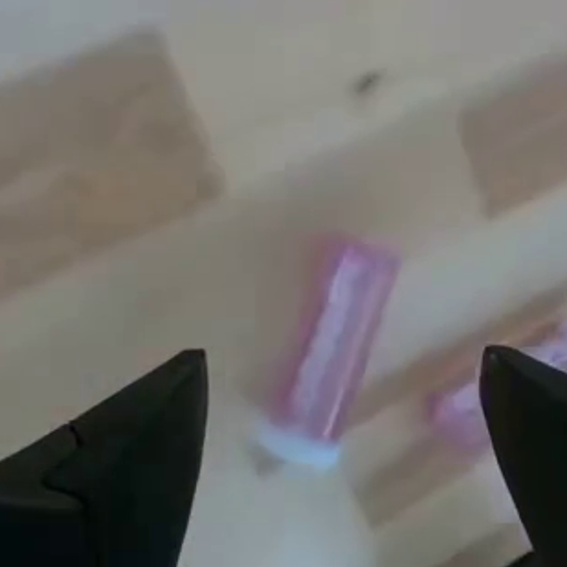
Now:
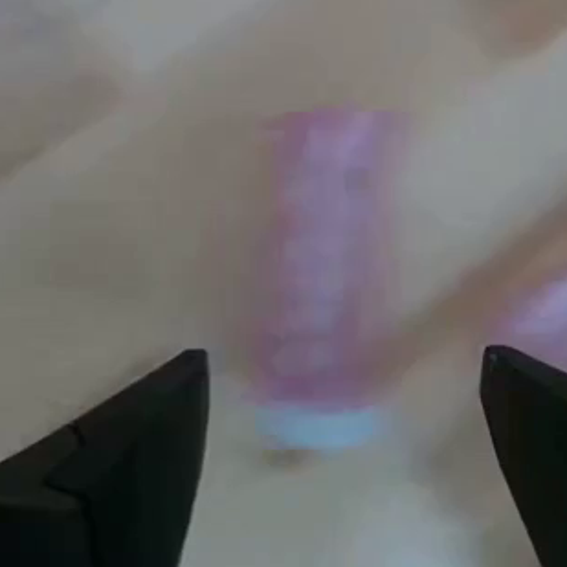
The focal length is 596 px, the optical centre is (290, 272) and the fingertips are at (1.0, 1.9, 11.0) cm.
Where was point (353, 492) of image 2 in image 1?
[307, 504]
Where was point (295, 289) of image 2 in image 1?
[306, 353]
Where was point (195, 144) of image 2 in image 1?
[264, 243]
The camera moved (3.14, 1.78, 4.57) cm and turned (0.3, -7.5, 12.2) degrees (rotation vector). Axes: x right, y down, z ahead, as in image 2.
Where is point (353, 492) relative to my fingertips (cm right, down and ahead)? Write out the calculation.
Same point in image 1: (307, 504)
Lens distortion: small
Corrected for the turn = (307, 504) rotated by (-0.3, 7.5, -12.2) degrees = (436, 494)
Disparity in x = 436 - 353 = 83 px
Pixels from centre = 436 - 290 = 146 px
Depth = (focal length × move right - pixels from centre × move ahead) / disparity = (596 × 3.14 - 146 × 4.57) / 83 = (1871.44 - 667.22) / 83 = 1204.22 / 83 = 14.5 cm
Right of the camera = (x - centre x) × depth / focal length = (353 - 290) × 14.5 / 596 = 1.5 cm
Down from the camera = (y - centre y) × depth / focal length = (492 - 272) × 14.5 / 596 = 5.4 cm
Offset = (right, down, depth) - fingertips = (1.5, 5.4, 14.5) - (1.0, 1.9, 11.0) = (0.5, 3.5, 3.5) cm
If I closed now, would that point be between the fingertips? no
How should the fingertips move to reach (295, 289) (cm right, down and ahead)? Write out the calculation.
Same point in image 1: (306, 353)
Lens distortion: small
Corrected for the turn = (306, 353) rotated by (-0.3, 7.5, -12.2) degrees = (402, 344)
Disparity in x = 402 - 295 = 107 px
Pixels from centre = 402 - 290 = 112 px
Depth = (focal length × move right - pixels from centre × move ahead) / disparity = (596 × 3.14 - 112 × 4.57) / 107 = (1871.44 - 511.84) / 107 = 1359.6 / 107 = 12.7 cm
Right of the camera = (x - centre x) × depth / focal length = (295 - 290) × 12.7 / 596 = 0.1 cm
Down from the camera = (y - centre y) × depth / focal length = (289 - 272) × 12.7 / 596 = 0.4 cm
Offset = (right, down, depth) - fingertips = (0.1, 0.4, 12.7) - (1.0, 1.9, 11.0) = (-0.9, -1.5, 1.7) cm
If I closed now, would that point be between the fingertips? no
